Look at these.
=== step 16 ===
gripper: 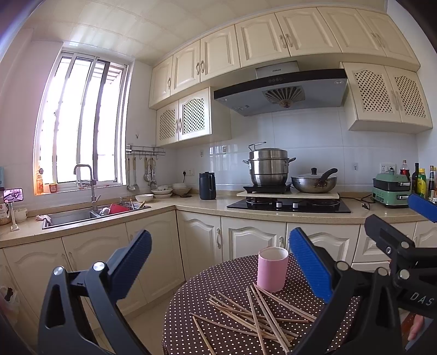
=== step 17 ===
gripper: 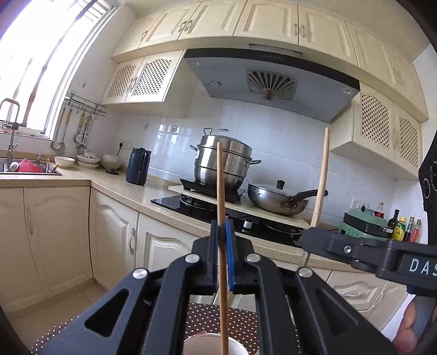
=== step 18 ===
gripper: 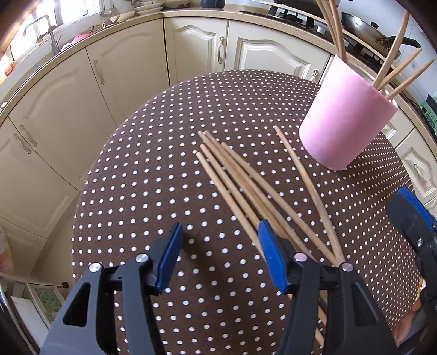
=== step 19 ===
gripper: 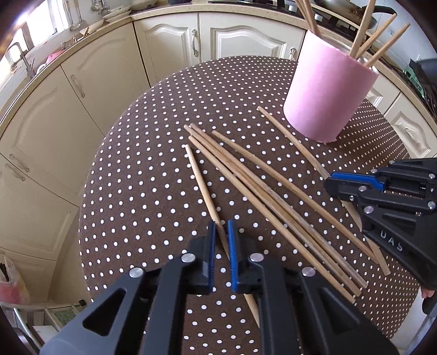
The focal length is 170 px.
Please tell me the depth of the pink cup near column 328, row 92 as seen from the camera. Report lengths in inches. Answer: Approximately 4.4 in.
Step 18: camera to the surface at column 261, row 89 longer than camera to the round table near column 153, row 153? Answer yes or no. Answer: Yes.
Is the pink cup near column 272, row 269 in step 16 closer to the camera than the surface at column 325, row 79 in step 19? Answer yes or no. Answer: No.
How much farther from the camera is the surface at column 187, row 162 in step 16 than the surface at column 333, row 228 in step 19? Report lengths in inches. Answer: 71.0 in.
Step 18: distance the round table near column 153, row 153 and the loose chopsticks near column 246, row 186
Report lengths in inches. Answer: Approximately 3.8 in.
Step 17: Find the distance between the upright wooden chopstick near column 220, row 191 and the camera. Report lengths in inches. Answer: Approximately 5.7 in.
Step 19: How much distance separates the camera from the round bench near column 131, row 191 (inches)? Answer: Approximately 5.5 in.
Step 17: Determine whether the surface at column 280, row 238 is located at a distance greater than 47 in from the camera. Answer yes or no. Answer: No.
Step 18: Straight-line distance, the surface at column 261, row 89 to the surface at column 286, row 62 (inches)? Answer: Approximately 16.6 in.
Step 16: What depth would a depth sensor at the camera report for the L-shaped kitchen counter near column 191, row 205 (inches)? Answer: Approximately 48.2 in.
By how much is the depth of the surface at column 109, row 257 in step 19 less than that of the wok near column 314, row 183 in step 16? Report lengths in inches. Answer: 28.9 in.
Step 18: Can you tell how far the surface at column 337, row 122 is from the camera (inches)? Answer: Approximately 4.8 in.
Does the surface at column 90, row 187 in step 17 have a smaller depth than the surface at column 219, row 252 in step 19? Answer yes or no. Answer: No.
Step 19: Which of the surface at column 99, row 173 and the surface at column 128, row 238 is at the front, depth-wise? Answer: The surface at column 128, row 238.
